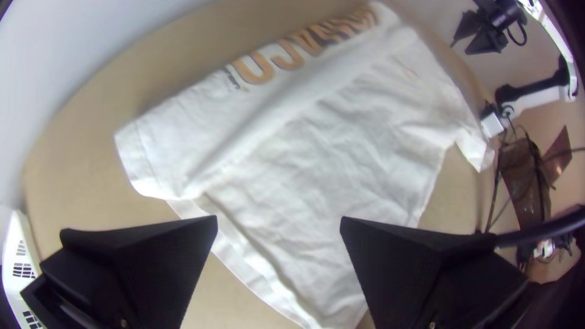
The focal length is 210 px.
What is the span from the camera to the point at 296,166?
24.5 cm

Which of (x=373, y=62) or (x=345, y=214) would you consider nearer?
(x=345, y=214)

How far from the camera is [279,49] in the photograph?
30.9cm

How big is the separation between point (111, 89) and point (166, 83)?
0.116 meters

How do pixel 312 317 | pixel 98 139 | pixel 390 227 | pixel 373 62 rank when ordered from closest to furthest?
pixel 390 227, pixel 312 317, pixel 98 139, pixel 373 62

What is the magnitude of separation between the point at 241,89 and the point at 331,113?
0.412ft

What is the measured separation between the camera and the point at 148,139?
19.6cm

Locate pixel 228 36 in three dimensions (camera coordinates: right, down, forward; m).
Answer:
(-0.087, -0.235, 0.315)

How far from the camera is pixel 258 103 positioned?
253 mm

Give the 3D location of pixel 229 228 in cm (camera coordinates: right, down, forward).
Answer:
(-5.1, 6.4, 21.4)

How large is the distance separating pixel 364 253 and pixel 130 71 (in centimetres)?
41.0

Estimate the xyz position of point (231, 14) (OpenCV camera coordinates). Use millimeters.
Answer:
(-96, -316, 341)

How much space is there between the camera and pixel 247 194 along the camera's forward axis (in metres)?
0.228

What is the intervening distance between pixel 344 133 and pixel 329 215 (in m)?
0.113

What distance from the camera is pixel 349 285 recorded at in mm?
202

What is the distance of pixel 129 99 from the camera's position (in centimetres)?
25.6

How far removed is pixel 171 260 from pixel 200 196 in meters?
0.158

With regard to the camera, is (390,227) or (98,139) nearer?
(390,227)

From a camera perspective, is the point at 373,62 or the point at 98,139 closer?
the point at 98,139

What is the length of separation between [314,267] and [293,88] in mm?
226

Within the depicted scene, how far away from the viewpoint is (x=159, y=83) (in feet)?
0.884

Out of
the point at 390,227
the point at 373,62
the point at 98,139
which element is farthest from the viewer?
the point at 373,62

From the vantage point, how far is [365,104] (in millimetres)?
290
